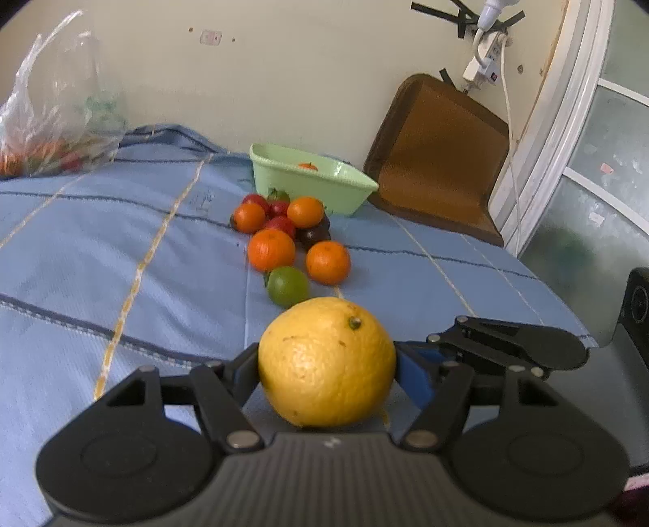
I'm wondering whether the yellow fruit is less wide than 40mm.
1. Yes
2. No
2
